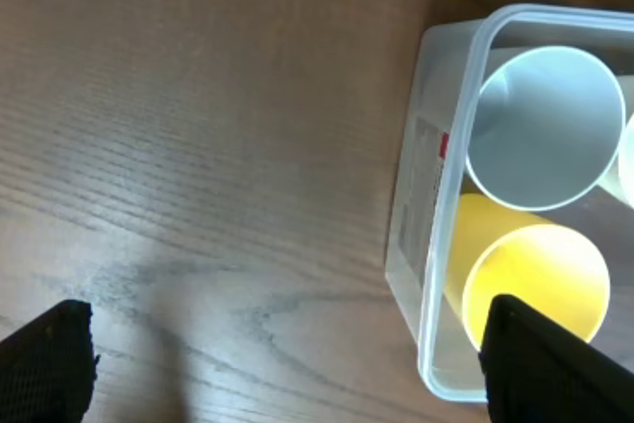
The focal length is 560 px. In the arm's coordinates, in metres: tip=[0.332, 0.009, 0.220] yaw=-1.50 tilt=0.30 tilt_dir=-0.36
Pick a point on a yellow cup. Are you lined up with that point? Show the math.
Yellow cup: at (521, 257)
Where the gripper would land: (223, 113)
Error right in the image ≈ 0.142 m
Error up in the image ≈ -0.060 m
Image right, in the arm's axes = (cos(yaw), sin(yaw)) = (cos(-1.50), sin(-1.50)) = (0.071, -0.997)
Image up, in the arm's axes = (-sin(yaw), cos(yaw)) = (0.997, 0.071)
Move = error right × image right + error up × image up = 0.142 × (0.071, -0.997) + (-0.060) × (0.997, 0.071) = (-0.050, -0.146) m
Target = tip + move = (0.332, 0.009) + (-0.050, -0.146) = (0.282, -0.137) m
Length of the move = √((-0.050)² + (-0.146)²) = 0.154 m
Lined up (within 0.02 m)? 0.154 ≥ 0.02, so no
